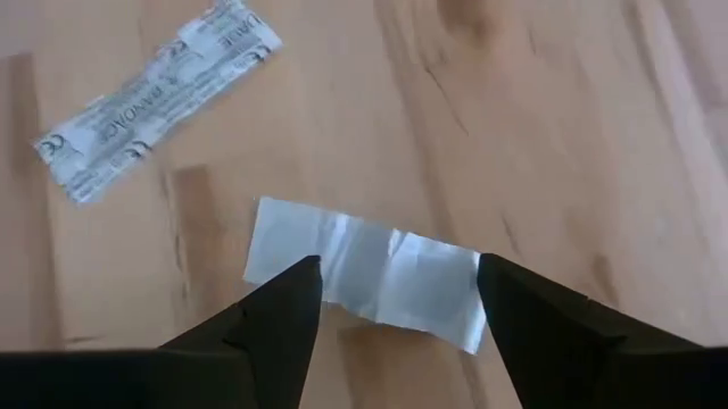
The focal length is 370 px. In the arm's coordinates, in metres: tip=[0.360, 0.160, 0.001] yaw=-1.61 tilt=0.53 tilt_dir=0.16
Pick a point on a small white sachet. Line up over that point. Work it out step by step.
Small white sachet: pixel (364, 273)
Going straight down, the gripper lands at: (408, 267)
Gap right in the picture ≈ -0.014 m
Gap up in the picture ≈ -0.002 m
Picture right, in the arm's axes = (cos(yaw), sin(yaw)) = (cos(-1.61), sin(-1.61)) = (-0.039, -0.999)
Picture up, in the arm's axes = (-sin(yaw), cos(yaw)) = (0.999, -0.039)
Move = gap right * picture right + gap up * picture up = -0.014 * (-0.039, -0.999) + (-0.002) * (0.999, -0.039) = (-0.001, 0.014) m
Goal = tip + move = (0.360, 0.160) + (-0.001, 0.014) = (0.359, 0.174) m
Length of the move = sqrt((-0.001)^2 + 0.014^2) = 0.014 m
Lined up already (within 0.02 m)? 0.014 < 0.02, so yes
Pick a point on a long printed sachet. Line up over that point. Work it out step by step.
Long printed sachet: pixel (154, 102)
Going straight down, the gripper lands at: (408, 267)
Gap right in the picture ≈ -0.087 m
Gap up in the picture ≈ 0.057 m
Picture right, in the arm's axes = (cos(yaw), sin(yaw)) = (cos(-1.61), sin(-1.61)) = (-0.039, -0.999)
Picture up, in the arm's axes = (-sin(yaw), cos(yaw)) = (0.999, -0.039)
Move = gap right * picture right + gap up * picture up = -0.087 * (-0.039, -0.999) + 0.057 * (0.999, -0.039) = (0.060, 0.085) m
Goal = tip + move = (0.360, 0.160) + (0.060, 0.085) = (0.420, 0.245) m
Length of the move = sqrt(0.060^2 + 0.085^2) = 0.104 m
Lined up already (within 0.02 m)? 0.104 >= 0.02, so no
